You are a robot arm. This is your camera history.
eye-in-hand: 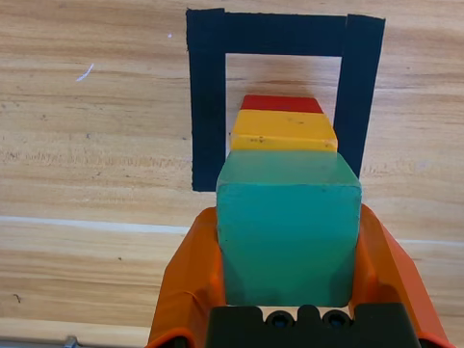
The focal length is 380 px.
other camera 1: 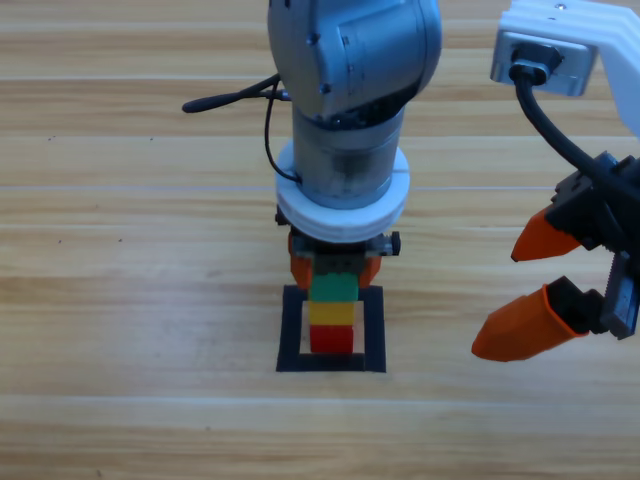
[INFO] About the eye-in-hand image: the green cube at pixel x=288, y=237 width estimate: 42 mm.
